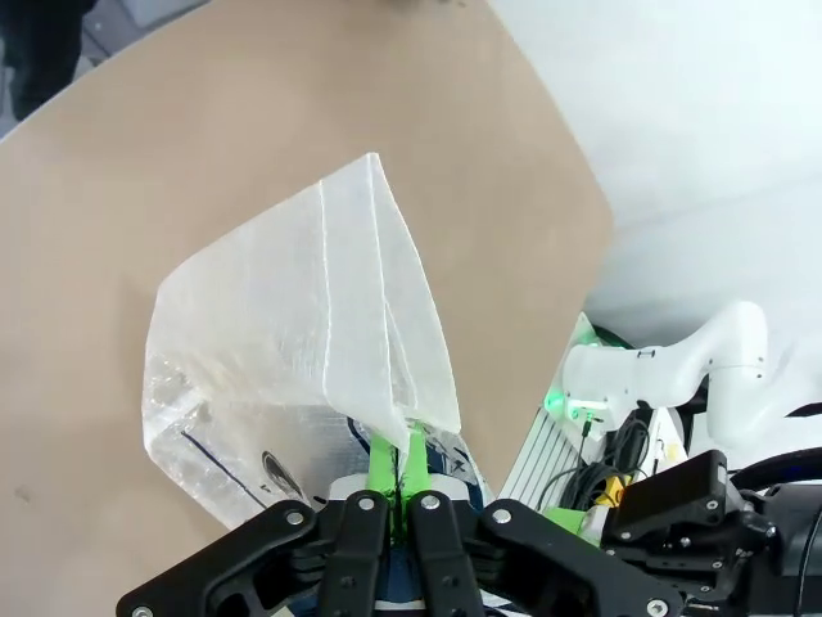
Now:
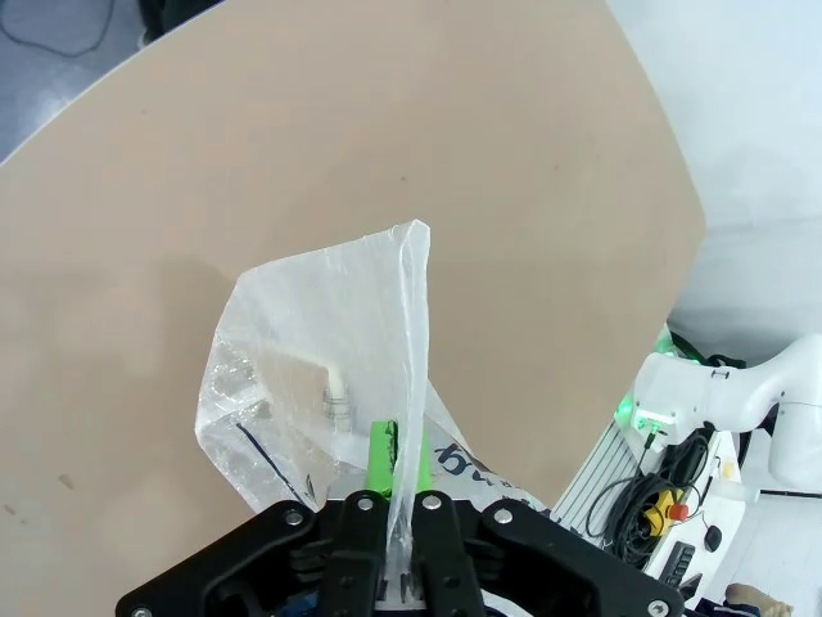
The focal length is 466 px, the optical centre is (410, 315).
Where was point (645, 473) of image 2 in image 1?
[588, 462]
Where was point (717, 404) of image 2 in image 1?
[647, 383]
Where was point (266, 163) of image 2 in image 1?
[189, 181]
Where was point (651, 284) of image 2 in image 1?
[563, 273]
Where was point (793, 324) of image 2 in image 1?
[718, 307]
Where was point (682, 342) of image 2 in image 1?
[605, 333]
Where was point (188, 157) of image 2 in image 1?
[119, 178]
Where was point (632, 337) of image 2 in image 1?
[550, 324]
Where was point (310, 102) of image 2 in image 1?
[226, 124]
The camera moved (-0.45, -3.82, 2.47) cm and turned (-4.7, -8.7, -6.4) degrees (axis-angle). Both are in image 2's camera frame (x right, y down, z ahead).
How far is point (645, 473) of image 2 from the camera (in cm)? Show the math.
Same point in image 1: (588, 462)
Lens distortion: too large to triangulate
Estimated depth ≈ 82.7 cm
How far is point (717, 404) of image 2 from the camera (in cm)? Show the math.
Same point in image 1: (647, 383)
Lens distortion: too large to triangulate
Estimated depth ≈ 66.9 cm
